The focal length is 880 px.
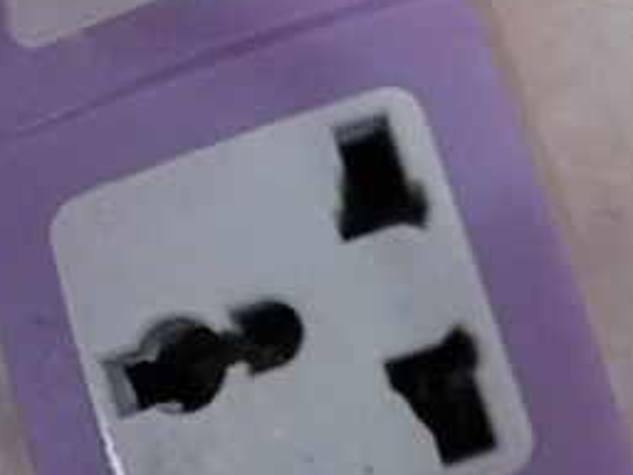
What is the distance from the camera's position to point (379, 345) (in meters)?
0.067

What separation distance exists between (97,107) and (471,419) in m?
0.041

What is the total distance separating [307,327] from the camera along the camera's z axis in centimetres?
6.8

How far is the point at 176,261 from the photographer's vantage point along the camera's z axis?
7.1 centimetres

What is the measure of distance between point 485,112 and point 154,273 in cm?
3.0

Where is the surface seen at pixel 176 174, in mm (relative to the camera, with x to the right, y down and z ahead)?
(-12, -5, 72)

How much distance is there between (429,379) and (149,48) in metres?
0.037

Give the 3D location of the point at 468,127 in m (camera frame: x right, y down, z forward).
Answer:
(0.012, -0.009, 0.070)

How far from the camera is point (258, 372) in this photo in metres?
0.069

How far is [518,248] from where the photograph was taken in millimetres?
67

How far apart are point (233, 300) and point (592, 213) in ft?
0.162

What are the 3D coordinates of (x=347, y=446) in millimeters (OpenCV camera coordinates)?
(2, 16, 66)

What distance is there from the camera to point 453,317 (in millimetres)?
67

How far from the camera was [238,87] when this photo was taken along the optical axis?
0.241ft

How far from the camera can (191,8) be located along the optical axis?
7.6 cm

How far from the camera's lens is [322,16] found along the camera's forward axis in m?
0.074
